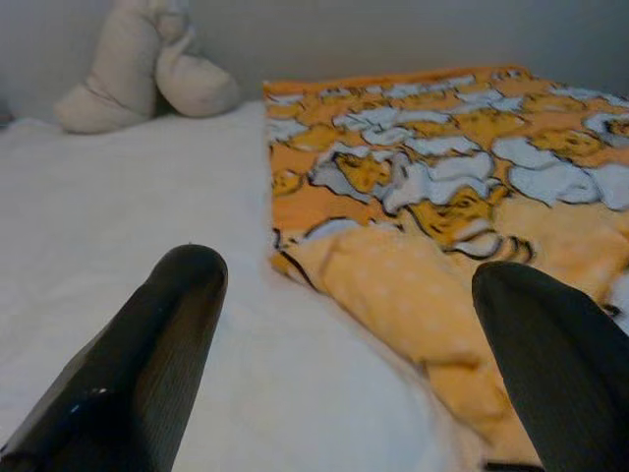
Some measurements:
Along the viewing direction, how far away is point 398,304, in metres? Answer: roughly 0.327 m
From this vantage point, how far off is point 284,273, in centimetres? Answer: roughly 43.6 cm
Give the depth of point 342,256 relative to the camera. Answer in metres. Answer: roughly 0.393 m
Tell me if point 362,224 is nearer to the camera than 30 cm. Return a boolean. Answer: false
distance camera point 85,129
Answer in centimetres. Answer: roughly 98.9 cm
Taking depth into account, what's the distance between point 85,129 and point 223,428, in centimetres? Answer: roughly 95.4 cm
